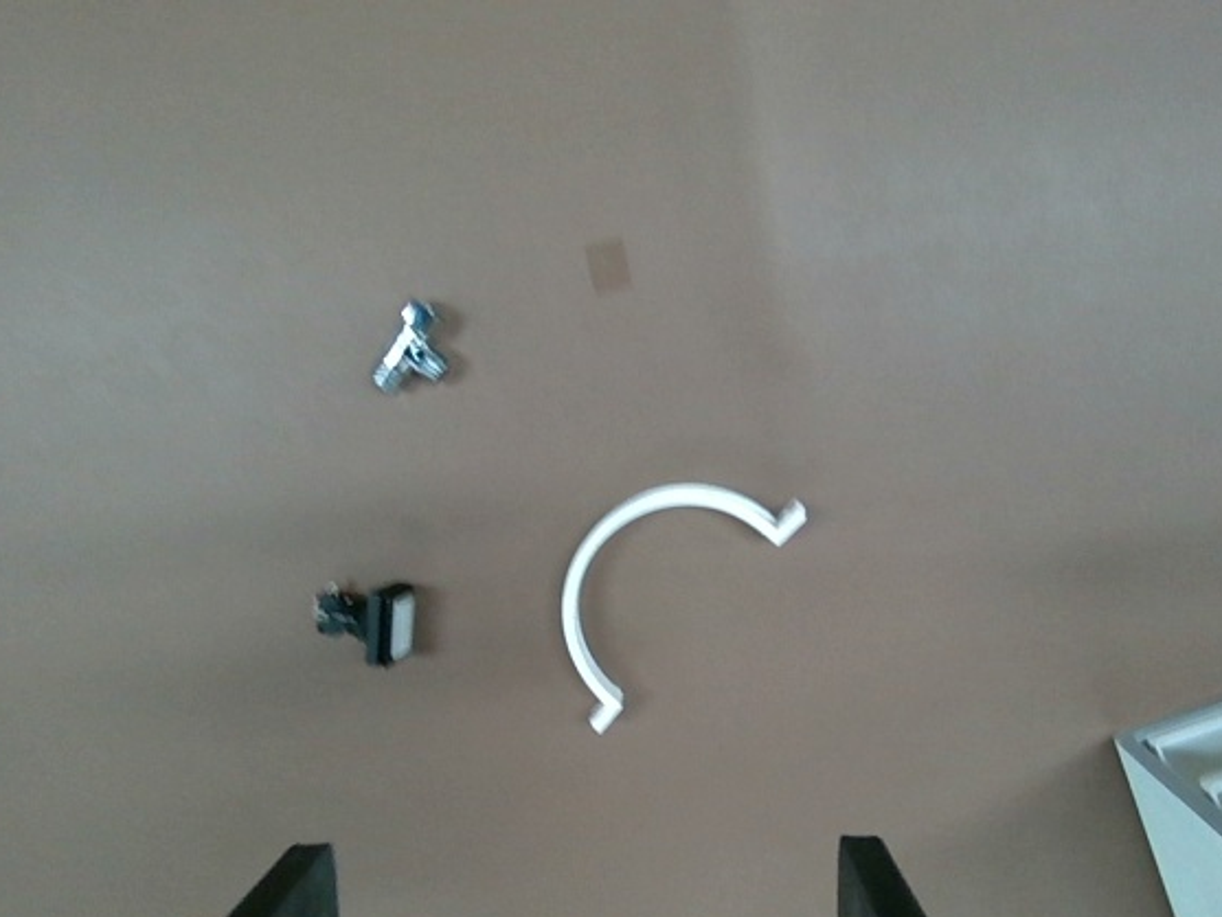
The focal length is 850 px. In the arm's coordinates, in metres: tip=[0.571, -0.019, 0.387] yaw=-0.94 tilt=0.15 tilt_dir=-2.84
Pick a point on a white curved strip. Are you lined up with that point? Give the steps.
White curved strip: at (573, 597)
Where the gripper would land: (658, 493)
Offset right in the image ≈ -0.056 m
Offset up in the image ≈ -0.066 m
Image right, in the arm's axes = (cos(yaw), sin(yaw)) = (cos(-0.94), sin(-0.94)) = (0.590, -0.808)
Image up, in the arm's axes = (-sin(yaw), cos(yaw)) = (0.808, 0.590)
Move = offset right × image right + offset up × image up = -0.056 × (0.590, -0.808) + (-0.066) × (0.808, 0.590) = (-0.086, 0.006) m
Goal = tip + move = (0.571, -0.019) + (-0.086, 0.006) = (0.485, -0.013) m
Distance to move = √((-0.086)² + 0.006²) = 0.086 m
Lined up (within 0.02 m)? 0.086 ≥ 0.02, so no
